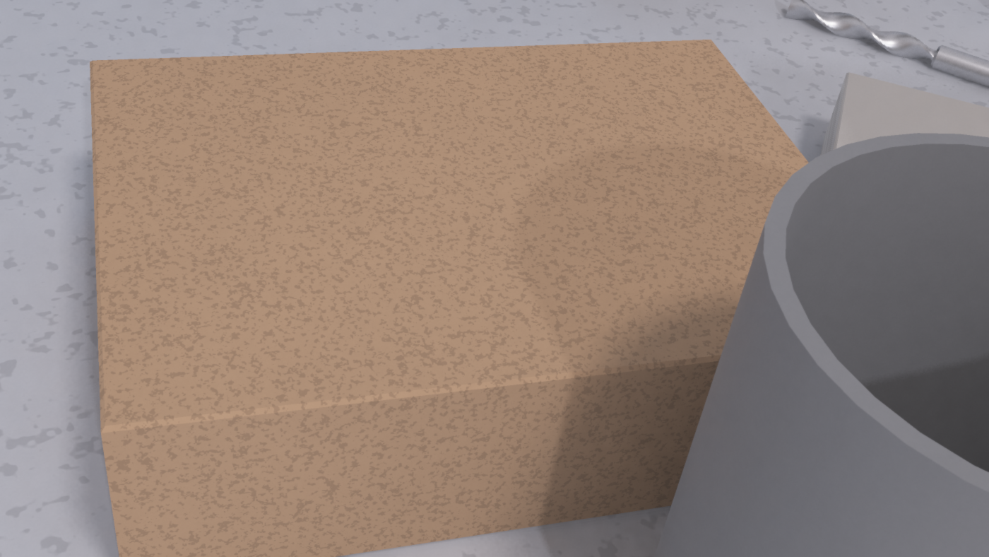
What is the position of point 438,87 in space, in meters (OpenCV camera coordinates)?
(-0.014, -0.048, 0.293)

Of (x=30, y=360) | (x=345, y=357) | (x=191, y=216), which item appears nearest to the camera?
(x=345, y=357)

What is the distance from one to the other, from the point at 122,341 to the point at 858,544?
133 mm

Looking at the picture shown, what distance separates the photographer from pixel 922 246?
198 millimetres

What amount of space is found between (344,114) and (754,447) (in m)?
0.153

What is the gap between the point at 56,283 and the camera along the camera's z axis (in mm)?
289

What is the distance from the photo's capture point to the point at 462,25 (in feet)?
1.360

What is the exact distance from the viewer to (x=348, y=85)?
288 millimetres

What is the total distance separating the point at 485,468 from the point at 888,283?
84 millimetres

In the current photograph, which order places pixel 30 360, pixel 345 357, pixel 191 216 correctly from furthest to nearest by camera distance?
pixel 30 360 > pixel 191 216 > pixel 345 357

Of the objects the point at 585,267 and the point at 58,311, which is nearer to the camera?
the point at 585,267

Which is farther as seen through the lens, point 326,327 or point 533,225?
point 533,225

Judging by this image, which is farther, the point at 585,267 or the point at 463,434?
the point at 585,267

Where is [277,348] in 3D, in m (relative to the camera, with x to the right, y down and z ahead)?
(-0.040, 0.013, 0.216)

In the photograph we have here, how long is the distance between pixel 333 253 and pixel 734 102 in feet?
0.401

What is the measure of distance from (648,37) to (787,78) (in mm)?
51

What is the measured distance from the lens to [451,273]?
0.781 ft

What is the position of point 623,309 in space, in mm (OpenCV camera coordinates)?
(26, 6, 236)

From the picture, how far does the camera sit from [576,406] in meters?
0.226

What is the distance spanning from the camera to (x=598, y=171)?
272 mm

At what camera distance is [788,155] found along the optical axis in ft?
0.942

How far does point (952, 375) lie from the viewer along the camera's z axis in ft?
0.705
